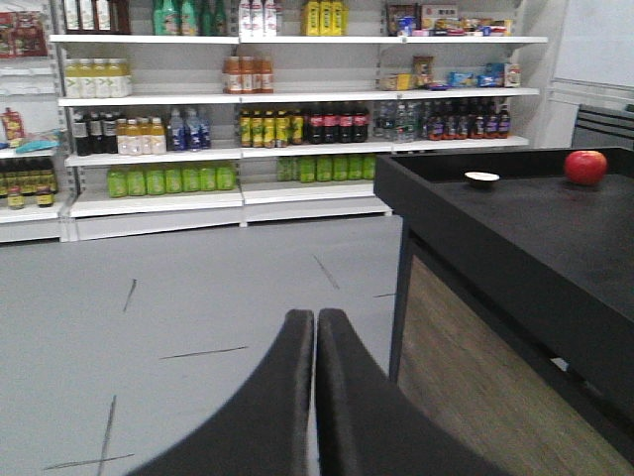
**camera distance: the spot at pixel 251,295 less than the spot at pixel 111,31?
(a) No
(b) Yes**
b

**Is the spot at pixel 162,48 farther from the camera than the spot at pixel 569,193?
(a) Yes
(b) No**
a

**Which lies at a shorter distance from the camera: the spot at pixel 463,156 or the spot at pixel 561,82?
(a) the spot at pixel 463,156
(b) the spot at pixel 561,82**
a

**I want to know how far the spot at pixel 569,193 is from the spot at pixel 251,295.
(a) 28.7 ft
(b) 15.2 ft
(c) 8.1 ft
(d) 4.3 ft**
d

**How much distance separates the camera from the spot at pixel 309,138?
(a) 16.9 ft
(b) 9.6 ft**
b

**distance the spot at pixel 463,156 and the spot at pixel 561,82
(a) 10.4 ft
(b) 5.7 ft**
b

